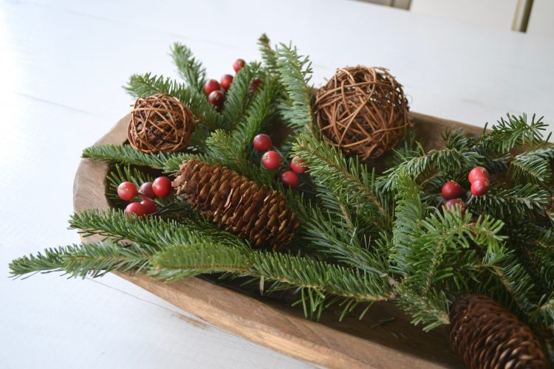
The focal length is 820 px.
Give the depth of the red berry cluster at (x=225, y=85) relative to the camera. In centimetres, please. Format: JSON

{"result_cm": 96.3}

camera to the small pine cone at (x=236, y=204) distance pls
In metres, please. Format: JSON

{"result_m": 0.748}

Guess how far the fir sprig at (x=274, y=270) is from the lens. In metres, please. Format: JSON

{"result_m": 0.708}

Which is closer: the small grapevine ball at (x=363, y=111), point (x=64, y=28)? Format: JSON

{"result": "small grapevine ball at (x=363, y=111)"}

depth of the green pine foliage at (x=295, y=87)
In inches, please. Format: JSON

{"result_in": 33.6}

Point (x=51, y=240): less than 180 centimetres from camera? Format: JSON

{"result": true}

